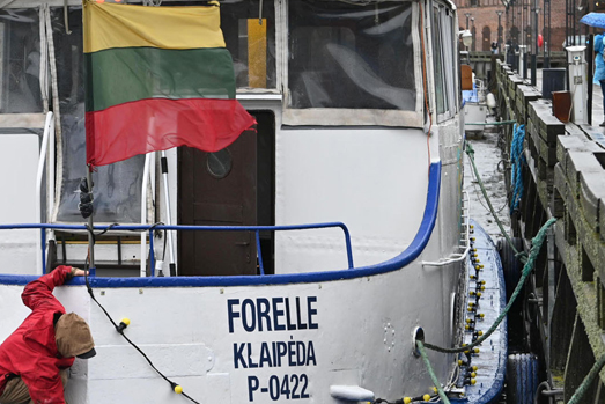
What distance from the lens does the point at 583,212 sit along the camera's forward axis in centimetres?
755

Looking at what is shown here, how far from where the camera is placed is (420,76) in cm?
834

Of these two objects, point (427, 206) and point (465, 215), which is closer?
point (427, 206)

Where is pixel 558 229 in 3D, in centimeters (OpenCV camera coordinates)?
(218, 24, 1061)

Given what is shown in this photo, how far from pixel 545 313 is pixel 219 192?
15.8 feet

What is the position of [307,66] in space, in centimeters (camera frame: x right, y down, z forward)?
(3, -92, 837)

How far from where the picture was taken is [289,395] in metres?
7.15

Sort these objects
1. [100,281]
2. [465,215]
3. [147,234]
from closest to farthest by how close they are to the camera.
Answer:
[100,281] → [147,234] → [465,215]

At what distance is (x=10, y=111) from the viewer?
333 inches

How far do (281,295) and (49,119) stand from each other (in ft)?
7.61

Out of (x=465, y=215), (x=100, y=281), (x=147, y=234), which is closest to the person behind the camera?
(x=100, y=281)

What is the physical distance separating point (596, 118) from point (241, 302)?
12446mm

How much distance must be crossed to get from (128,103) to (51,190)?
1699 millimetres

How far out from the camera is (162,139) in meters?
7.03

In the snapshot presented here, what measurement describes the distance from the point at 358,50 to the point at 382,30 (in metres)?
0.21

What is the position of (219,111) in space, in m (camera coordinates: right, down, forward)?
(-0.49, -0.53, 7.15)

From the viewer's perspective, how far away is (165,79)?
6997 millimetres

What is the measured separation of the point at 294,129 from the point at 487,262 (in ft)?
23.7

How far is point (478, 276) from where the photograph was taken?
46.0 feet

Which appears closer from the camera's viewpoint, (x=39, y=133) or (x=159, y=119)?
(x=159, y=119)

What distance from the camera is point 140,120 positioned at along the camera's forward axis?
695 cm

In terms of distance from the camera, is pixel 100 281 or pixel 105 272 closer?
pixel 100 281

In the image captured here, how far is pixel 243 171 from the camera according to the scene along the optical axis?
8499mm
